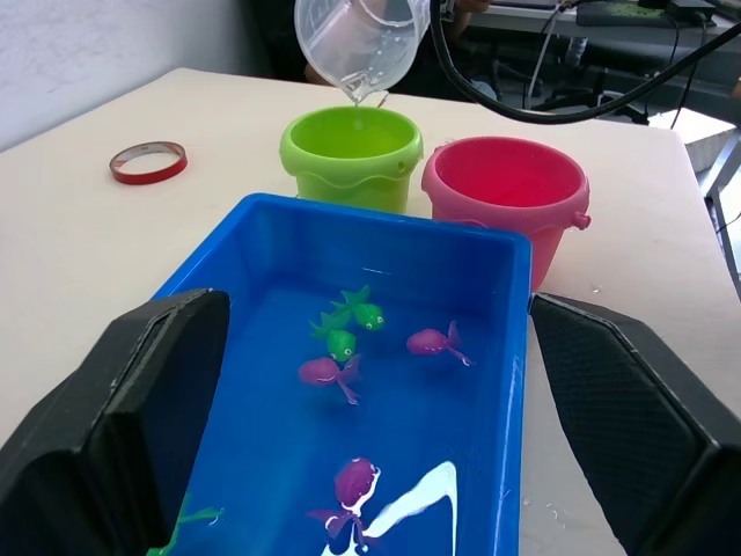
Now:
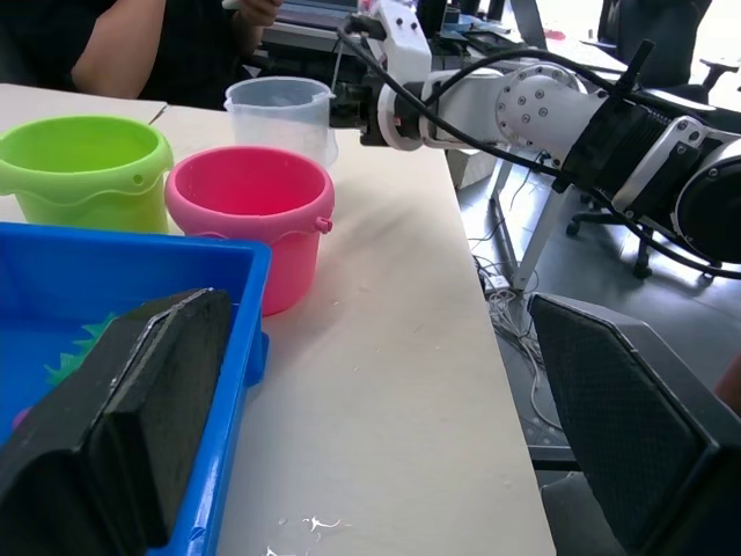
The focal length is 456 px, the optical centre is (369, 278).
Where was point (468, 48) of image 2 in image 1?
[713, 16]
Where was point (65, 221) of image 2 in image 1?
[336, 200]
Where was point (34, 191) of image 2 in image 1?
[319, 174]
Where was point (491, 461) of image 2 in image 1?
out of view
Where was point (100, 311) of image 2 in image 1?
[361, 281]
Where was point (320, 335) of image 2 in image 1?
hidden
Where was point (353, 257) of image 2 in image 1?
[582, 254]
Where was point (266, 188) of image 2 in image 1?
[506, 178]
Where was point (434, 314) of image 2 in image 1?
[679, 325]
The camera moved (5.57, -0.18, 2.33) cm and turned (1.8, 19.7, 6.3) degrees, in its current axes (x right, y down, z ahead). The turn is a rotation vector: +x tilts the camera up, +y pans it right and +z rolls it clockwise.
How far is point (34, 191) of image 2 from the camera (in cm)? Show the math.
Match in image 1: (319, 174)
Lens distortion: small
Without the rotation = (319, 174) rotated by (-1.8, -19.7, -6.3) degrees = (136, 195)
Shift in x = 136 - 34 = 102 px
Pixels from centre = 136 - 369 = -233 px
Depth = (focal length * move right - pixels from centre * move ahead) / shift = (456 * 5.57 - (-233) * 2.33) / 102 = (2539.92 - (-542.89)) / 102 = 3082.81 / 102 = 30.2 cm
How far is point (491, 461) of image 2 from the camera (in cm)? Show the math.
Match in image 1: out of view, so can't triangulate
Depth by eye ~ 26.6 cm
